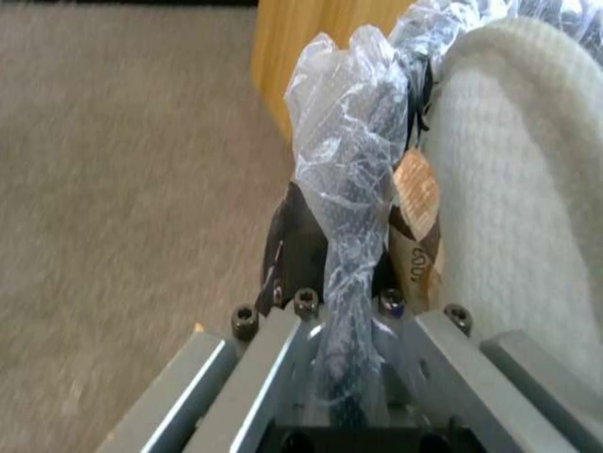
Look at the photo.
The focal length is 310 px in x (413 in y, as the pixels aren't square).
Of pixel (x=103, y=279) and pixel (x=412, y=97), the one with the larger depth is pixel (x=103, y=279).
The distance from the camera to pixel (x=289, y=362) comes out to 8.6 cm.
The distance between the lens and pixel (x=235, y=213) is 50.2 cm.
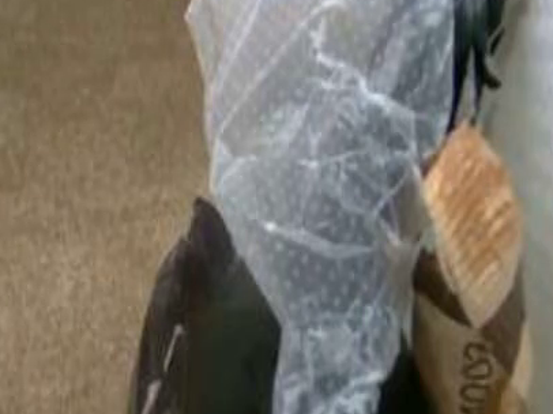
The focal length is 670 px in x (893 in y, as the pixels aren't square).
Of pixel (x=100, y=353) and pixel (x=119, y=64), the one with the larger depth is pixel (x=119, y=64).
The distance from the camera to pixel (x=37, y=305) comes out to 45.0 cm.
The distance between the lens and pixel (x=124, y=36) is 66.2 cm.
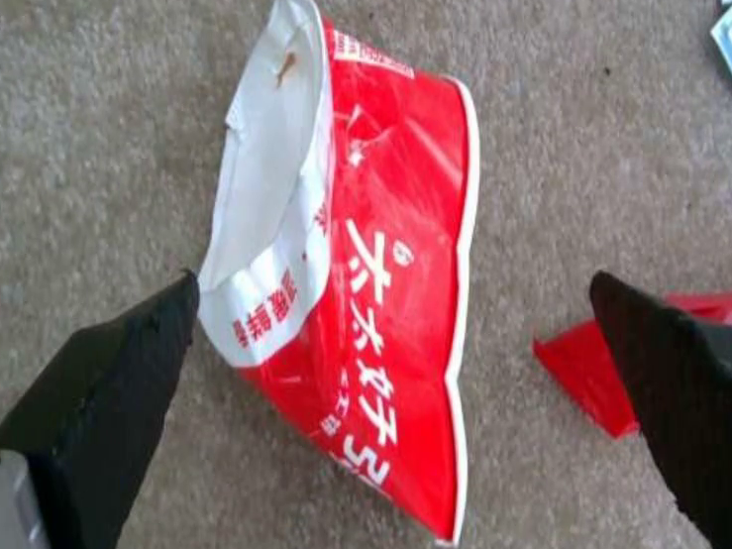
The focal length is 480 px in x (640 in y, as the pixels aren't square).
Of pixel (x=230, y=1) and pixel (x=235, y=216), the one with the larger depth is pixel (x=230, y=1).
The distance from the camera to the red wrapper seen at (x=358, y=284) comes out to 17.6 cm.
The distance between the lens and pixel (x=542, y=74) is 27.0 cm.
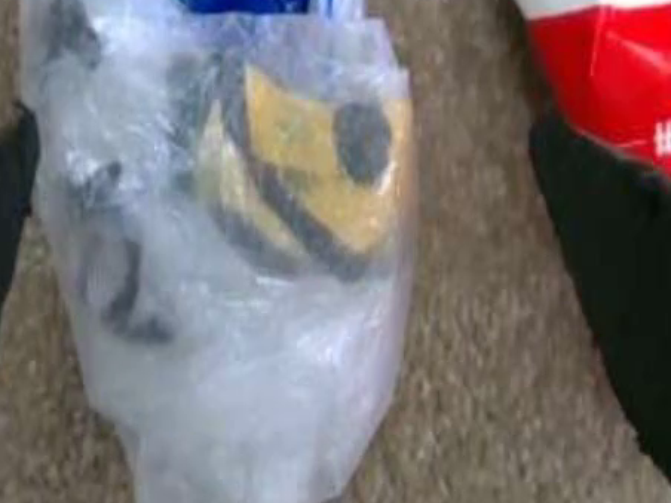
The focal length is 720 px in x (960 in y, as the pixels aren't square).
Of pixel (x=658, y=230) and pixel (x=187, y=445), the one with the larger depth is pixel (x=187, y=445).
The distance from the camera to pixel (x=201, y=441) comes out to 12.6 cm.
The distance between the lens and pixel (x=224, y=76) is 12.1 cm.
